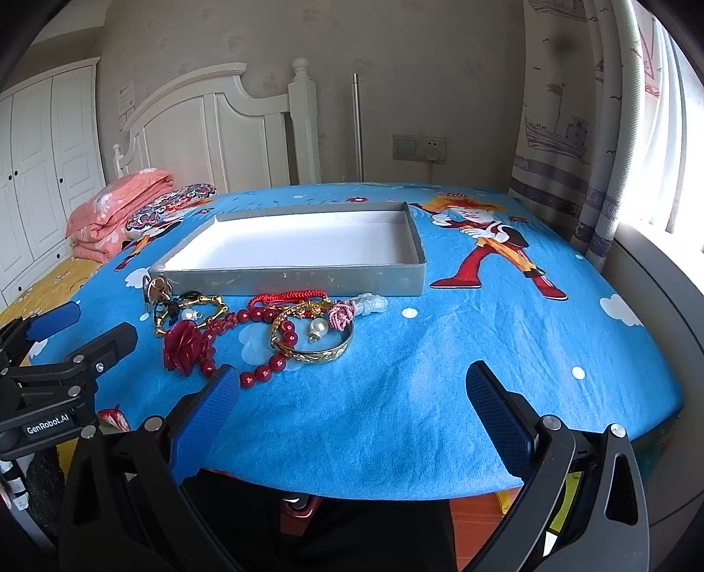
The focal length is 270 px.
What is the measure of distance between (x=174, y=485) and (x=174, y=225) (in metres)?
0.568

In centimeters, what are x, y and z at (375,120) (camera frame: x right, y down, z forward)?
(7.1, -57.0, 78.1)

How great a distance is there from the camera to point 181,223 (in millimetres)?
473

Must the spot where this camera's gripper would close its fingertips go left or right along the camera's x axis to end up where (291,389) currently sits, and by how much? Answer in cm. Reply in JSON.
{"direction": "left", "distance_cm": 4.2}

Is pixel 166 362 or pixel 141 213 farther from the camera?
pixel 141 213

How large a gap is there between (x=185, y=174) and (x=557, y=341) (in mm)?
1474

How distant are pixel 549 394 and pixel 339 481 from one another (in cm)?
14.4

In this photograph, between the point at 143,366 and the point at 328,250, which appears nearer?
the point at 143,366

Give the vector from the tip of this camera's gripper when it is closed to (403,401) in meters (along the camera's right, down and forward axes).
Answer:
(0.028, 0.029, 0.022)

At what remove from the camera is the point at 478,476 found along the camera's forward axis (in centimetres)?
10.7

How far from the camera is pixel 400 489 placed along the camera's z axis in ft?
0.356

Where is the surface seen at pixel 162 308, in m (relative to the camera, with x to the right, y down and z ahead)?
(-0.201, 0.018, 0.233)

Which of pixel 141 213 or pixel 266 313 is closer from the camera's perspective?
pixel 266 313

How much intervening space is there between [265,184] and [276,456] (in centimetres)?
105.0

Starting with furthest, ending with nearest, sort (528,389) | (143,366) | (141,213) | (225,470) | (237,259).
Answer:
(141,213)
(237,259)
(143,366)
(528,389)
(225,470)

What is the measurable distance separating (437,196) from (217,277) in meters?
0.430

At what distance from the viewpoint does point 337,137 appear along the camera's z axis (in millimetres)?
850

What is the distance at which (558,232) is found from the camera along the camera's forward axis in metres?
0.464

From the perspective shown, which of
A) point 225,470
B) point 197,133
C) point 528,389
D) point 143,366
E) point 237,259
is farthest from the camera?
point 197,133

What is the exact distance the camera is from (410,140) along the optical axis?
78.6cm

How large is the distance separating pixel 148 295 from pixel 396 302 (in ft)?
0.796

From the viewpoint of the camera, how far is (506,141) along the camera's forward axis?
681mm

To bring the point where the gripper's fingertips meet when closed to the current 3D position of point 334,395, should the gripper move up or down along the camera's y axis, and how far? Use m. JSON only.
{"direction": "down", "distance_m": 0.028}

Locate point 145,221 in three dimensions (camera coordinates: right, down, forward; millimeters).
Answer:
(-680, -227, 673)

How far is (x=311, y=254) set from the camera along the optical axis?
0.307 metres

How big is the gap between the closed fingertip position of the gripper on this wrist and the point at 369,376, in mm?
47

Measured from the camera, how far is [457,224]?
37.1cm
